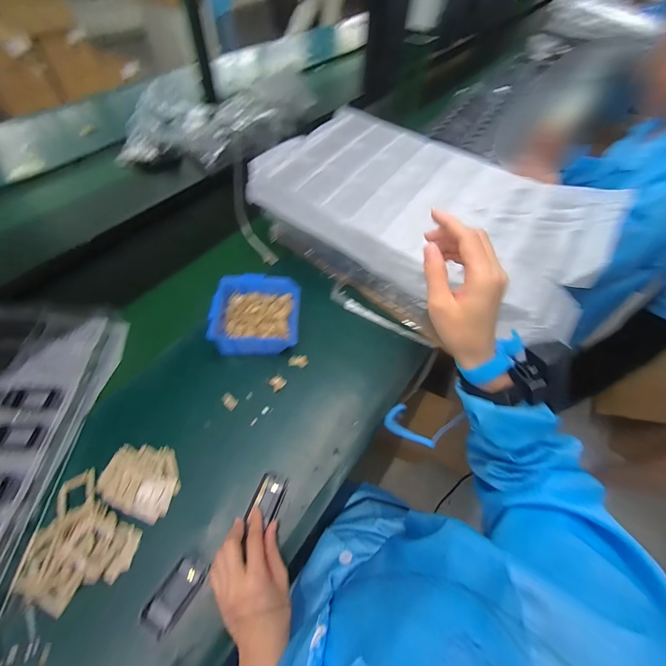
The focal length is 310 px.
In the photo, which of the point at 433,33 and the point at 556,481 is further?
the point at 433,33

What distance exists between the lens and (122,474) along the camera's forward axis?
41.1cm

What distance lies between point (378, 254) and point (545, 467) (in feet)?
1.125

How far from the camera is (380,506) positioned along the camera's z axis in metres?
0.569

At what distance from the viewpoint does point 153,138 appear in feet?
2.667

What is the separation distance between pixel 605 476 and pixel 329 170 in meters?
1.428

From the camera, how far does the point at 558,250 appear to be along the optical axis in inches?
18.61

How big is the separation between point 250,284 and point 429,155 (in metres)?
0.416

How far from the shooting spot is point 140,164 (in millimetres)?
830

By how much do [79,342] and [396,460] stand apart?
101.2 cm

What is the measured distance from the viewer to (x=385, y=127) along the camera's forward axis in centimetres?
62.3

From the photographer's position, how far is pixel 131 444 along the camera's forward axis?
17.11 inches

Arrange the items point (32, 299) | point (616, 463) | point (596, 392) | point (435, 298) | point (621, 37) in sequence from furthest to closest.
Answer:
point (621, 37) > point (596, 392) > point (616, 463) > point (32, 299) > point (435, 298)

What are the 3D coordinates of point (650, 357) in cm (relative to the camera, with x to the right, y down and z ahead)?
(111.8, 8.8, 108.2)

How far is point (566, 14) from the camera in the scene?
1.659 m

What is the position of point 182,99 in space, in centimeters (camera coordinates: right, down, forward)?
(-49.0, -76.0, 99.7)

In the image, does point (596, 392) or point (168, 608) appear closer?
point (168, 608)

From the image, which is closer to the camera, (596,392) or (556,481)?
(556,481)

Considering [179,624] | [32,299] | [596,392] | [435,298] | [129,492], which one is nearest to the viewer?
[435,298]

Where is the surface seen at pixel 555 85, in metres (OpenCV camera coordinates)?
(1.348, -1.499, 1.856)

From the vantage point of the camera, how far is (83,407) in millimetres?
460

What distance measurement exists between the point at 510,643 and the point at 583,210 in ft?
1.941

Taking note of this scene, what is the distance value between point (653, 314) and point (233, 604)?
136.2cm
